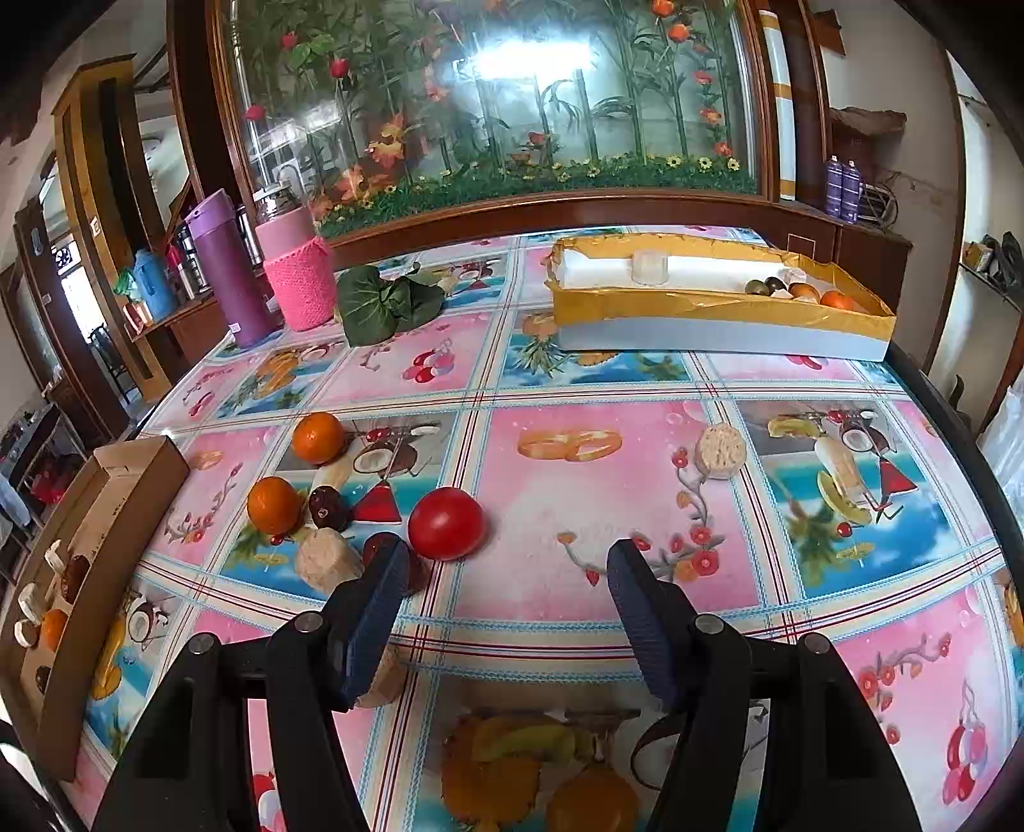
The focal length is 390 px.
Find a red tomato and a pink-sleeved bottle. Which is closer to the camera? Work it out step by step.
Red tomato: at (447, 522), depth ≈ 15.0 cm
Pink-sleeved bottle: at (296, 269), depth ≈ 36.8 cm
Depths: 15.0 < 36.8
Closer: red tomato
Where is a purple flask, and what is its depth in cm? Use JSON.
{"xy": [231, 269], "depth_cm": 37.8}
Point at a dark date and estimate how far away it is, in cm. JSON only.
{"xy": [328, 507], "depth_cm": 17.7}
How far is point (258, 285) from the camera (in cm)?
42.4
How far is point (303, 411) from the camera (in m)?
0.276
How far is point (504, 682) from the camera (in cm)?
12.0
